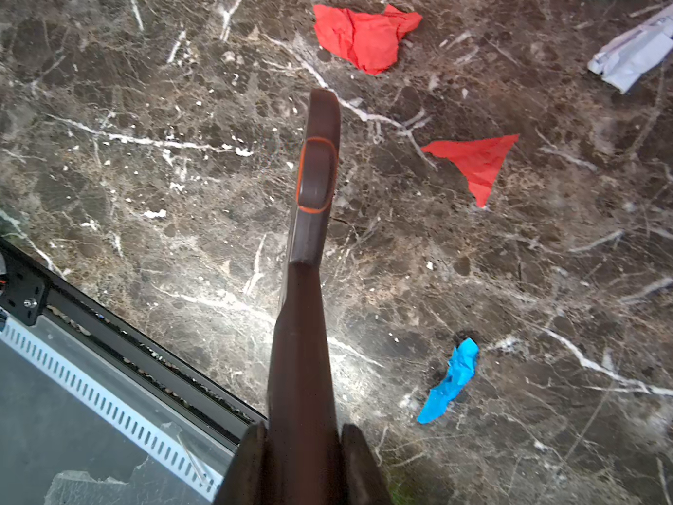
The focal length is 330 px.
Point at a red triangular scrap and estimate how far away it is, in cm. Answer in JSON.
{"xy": [475, 160], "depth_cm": 31.2}
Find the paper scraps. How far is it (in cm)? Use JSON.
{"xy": [367, 36], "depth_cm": 32.2}
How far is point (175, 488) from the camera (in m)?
0.414
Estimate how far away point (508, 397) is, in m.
0.314
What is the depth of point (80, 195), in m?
0.438
